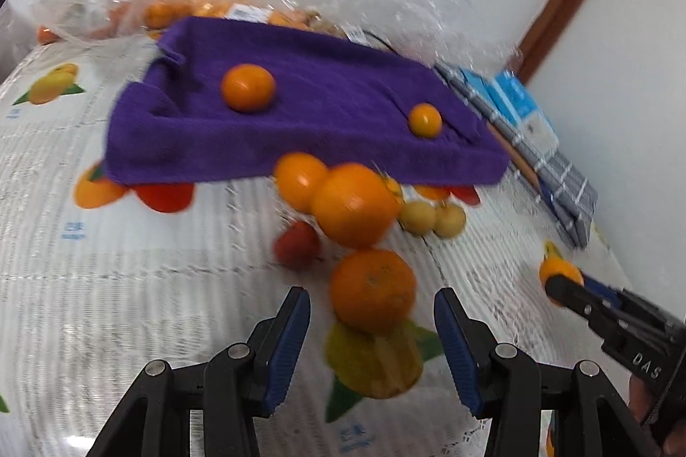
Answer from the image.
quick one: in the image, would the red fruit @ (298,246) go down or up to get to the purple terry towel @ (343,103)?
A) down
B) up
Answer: B
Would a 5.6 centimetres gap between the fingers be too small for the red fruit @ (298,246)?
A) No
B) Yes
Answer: A
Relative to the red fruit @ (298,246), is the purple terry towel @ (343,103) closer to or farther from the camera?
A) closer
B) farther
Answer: B
